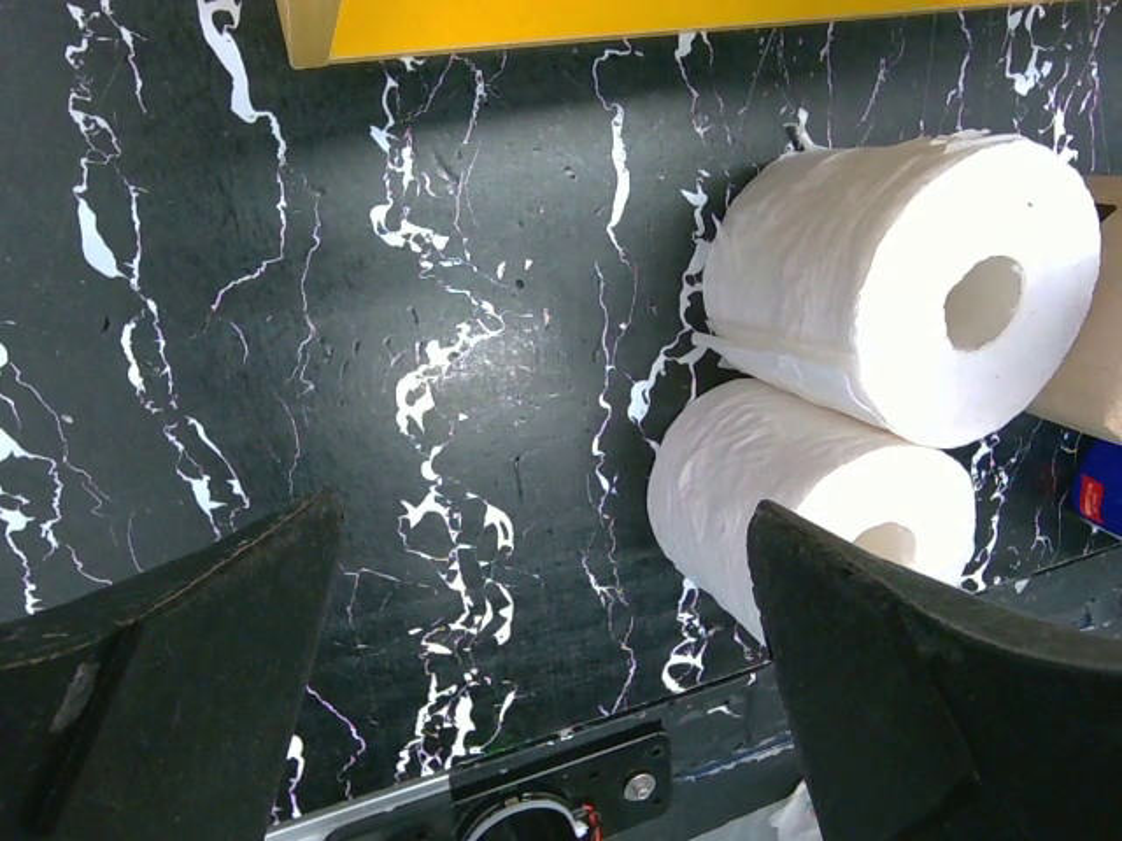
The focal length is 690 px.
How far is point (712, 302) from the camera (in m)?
0.311
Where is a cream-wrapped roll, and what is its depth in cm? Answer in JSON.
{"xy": [745, 445], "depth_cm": 29.1}
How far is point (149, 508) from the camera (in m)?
0.269
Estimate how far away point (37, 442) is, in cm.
24.8
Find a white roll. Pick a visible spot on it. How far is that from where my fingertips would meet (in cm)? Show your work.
Where the fingertips would meet: pixel (540, 512), depth ~ 14.9 cm
White roll: pixel (905, 284), depth ~ 22.8 cm
Ahead = object depth - fingertip depth = 22.8 - 14.9 = 7.9 cm
Right of the fingertips ~ 12.1 cm
Down from the fingertips ~ -6.6 cm
Distance = sqrt(ahead**2 + right**2 + down**2) = sqrt(7.9**2 + 12.1**2 + (-6.6)**2) = 15.9 cm
